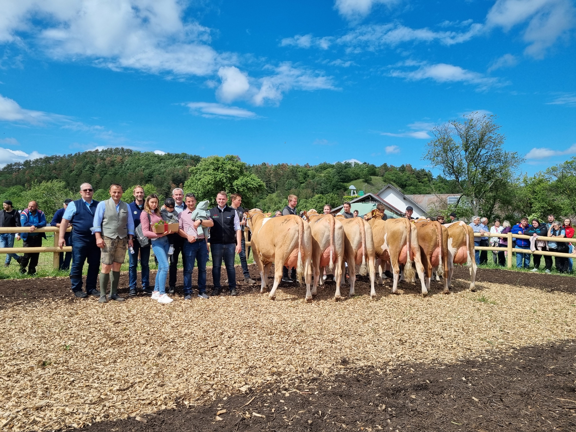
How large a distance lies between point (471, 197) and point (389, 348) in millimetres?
34982

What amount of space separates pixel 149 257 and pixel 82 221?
266cm

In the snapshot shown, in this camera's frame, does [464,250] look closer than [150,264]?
Yes

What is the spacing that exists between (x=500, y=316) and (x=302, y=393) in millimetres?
4874

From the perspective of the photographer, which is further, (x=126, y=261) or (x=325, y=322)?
(x=126, y=261)

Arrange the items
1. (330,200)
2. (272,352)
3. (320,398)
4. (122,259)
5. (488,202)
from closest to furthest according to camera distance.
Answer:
(320,398)
(272,352)
(122,259)
(488,202)
(330,200)

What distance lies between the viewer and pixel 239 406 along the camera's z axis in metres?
3.57

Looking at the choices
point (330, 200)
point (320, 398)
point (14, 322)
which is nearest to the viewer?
point (320, 398)

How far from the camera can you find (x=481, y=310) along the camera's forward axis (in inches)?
283

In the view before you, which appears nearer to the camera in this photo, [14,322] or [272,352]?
[272,352]

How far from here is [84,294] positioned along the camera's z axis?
7195 millimetres

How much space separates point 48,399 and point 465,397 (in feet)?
14.0

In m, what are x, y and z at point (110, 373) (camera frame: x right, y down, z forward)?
(-2.05, 1.81, 4.17)

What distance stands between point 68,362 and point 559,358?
6.40m

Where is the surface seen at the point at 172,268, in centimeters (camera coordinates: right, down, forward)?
(-247, 112, 775)

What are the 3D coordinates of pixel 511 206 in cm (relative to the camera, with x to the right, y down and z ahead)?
(2327, -101, 3781)

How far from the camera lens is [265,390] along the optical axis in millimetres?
3900

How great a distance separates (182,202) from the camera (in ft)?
29.2

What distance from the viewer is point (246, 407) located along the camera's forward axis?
3566 millimetres

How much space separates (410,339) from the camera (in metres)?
5.51

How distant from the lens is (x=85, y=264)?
46.3ft

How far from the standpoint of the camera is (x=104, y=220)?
6.75 m

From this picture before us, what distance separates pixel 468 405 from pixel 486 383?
68 cm
